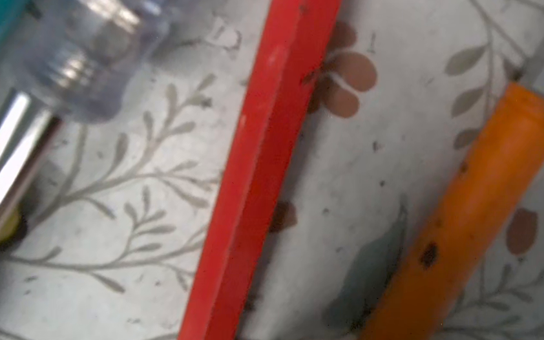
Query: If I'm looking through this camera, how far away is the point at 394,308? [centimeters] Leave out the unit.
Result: 8.0
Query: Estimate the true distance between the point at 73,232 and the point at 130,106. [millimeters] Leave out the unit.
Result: 29
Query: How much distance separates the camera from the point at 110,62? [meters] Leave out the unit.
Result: 0.068
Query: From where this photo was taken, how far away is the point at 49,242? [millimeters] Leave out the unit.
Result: 101
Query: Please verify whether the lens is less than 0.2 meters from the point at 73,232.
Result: Yes.
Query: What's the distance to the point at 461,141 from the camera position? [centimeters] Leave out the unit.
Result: 7.5
